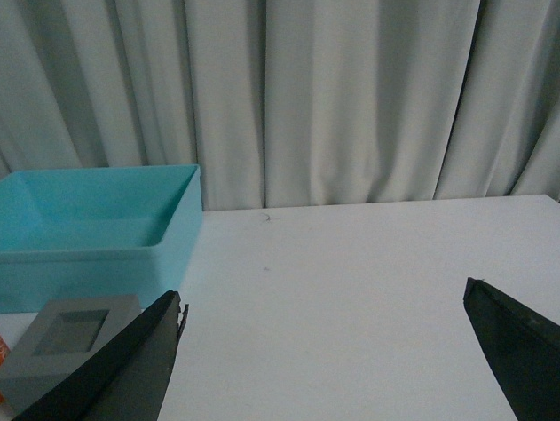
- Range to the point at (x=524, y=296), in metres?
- 0.460 m
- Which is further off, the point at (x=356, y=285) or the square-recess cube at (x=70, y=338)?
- the point at (x=356, y=285)
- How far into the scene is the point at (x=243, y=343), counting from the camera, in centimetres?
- 40.8 cm
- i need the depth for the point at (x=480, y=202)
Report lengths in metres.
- 0.677 m
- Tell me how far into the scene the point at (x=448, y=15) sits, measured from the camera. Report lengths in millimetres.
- 504 mm
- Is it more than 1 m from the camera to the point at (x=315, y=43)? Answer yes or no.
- no
